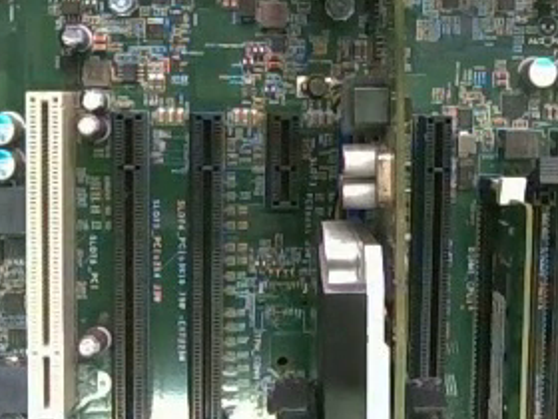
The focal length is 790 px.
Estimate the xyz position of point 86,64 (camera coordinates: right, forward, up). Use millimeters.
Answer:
(-52, 211, 39)

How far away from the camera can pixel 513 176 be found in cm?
21.9

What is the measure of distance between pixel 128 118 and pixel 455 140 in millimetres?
90

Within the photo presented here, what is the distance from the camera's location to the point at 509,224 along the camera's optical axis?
8.07 inches

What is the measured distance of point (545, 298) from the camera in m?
0.22

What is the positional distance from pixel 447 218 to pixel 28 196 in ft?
0.37

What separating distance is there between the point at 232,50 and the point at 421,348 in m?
0.10

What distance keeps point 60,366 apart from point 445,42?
0.14m

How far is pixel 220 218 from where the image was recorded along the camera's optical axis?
0.22 m

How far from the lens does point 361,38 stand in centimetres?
21.4

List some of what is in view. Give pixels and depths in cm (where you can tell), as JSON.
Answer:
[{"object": "motherboard", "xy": [236, 54], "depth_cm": 21.3}, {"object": "gpu", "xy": [357, 358]}]

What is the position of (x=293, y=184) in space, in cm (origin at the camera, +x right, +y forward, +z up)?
(0.4, 21.5, 0.7)

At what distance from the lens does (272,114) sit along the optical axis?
212 mm

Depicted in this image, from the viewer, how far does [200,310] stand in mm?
221

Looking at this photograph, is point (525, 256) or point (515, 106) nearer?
point (525, 256)

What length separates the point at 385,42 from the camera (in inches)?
8.37

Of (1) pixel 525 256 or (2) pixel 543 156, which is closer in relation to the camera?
(1) pixel 525 256
